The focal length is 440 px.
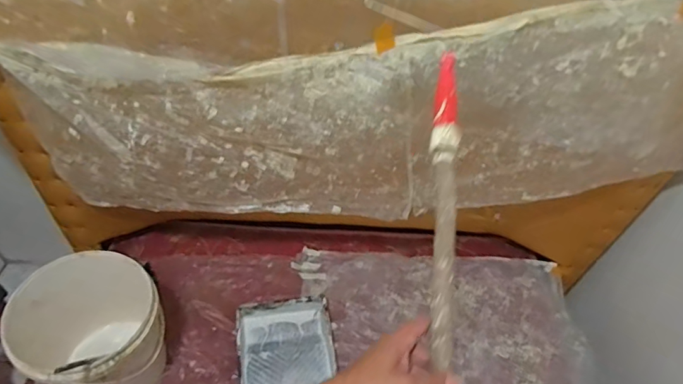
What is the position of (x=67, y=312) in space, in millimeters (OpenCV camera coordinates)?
(-689, 306, 1151)

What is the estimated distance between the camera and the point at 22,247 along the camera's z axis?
1.866 m

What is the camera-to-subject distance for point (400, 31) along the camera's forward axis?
1.000 meters

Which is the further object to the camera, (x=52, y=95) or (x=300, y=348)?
(x=300, y=348)

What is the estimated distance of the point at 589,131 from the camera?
110.1 centimetres

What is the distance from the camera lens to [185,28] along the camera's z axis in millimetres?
1006

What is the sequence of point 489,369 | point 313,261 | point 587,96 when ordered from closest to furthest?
point 587,96 → point 489,369 → point 313,261

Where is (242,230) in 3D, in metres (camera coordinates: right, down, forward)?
(-0.349, 0.139, 1.597)

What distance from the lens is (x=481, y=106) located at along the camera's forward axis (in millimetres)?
1091

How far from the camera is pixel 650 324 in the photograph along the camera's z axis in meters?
1.579

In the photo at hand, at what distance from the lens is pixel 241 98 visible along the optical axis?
3.502 feet

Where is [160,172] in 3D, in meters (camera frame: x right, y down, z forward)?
(-0.440, -0.047, 1.105)

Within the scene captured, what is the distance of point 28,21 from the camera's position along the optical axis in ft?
3.057

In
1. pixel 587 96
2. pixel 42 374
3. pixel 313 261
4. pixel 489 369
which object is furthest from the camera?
pixel 313 261

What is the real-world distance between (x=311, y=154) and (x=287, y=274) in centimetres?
54.8

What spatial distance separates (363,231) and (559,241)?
669 mm

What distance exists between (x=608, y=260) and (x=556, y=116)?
101.7 centimetres

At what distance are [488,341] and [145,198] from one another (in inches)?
43.51

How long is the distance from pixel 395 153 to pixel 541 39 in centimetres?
43.8

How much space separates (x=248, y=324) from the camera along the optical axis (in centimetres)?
135.1

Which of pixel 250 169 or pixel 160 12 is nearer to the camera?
pixel 160 12

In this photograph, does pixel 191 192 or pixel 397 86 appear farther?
pixel 191 192

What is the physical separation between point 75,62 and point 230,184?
424mm
